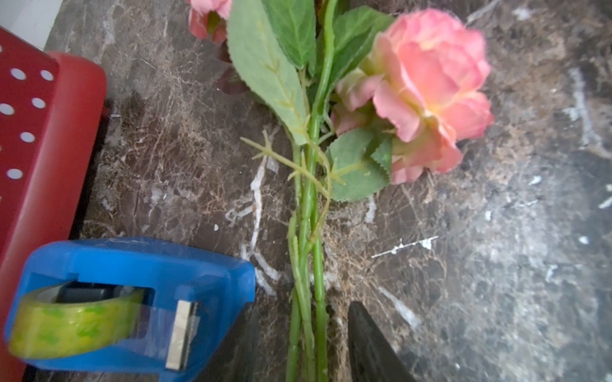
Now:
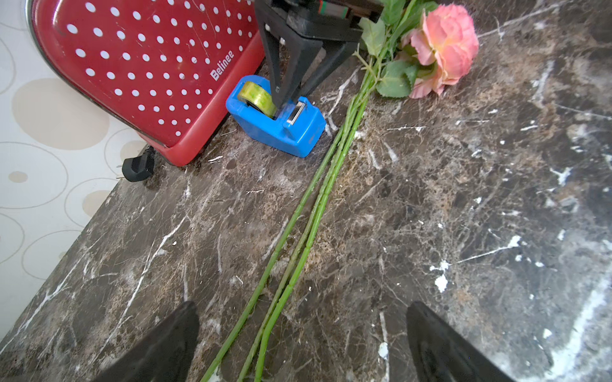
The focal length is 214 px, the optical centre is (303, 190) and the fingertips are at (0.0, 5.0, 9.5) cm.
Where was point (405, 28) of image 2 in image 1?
[343, 71]
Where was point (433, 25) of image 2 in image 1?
[420, 70]
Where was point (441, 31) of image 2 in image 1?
[446, 82]
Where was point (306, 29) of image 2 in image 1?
out of view
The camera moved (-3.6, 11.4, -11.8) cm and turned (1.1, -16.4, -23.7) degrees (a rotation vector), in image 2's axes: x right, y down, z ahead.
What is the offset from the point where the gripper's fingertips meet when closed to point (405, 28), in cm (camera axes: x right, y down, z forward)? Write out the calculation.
In image 1: (343, 71)
Lens distortion: small, but non-square pixels can throw off triangulation
Depth ≈ 21.0 cm
Right of the camera ≈ 10.0 cm
Down from the camera ≈ -14.9 cm
Offset = (right, down, depth) - fingertips = (10.0, -14.9, 21.0) - (0.0, 5.0, 9.5) = (10.0, -19.9, 11.5) cm
Between the fingers? no
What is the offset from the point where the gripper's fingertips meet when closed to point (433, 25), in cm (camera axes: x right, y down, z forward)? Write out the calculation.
In image 1: (420, 70)
Lens distortion: small
Without the rotation = (420, 70) rotated by (-1.1, 16.4, 23.7) degrees = (568, 129)
Disparity in x = 568 - 433 = 135 px
Pixels from centre = 568 - 303 = 265 px
Depth = (focal length * move right - pixels from centre * move ahead) / disparity = (214 * (-3.6) - 265 * (-11.8)) / 135 = (-770.4 - (-3127)) / 135 = 2356.6 / 135 = 17.5 cm
Right of the camera ≈ 10.6 cm
Down from the camera ≈ -12.7 cm
Offset = (right, down, depth) - fingertips = (10.6, -12.7, 17.5) - (0.0, 5.0, 9.5) = (10.6, -17.7, 8.0) cm
Between the fingers? no
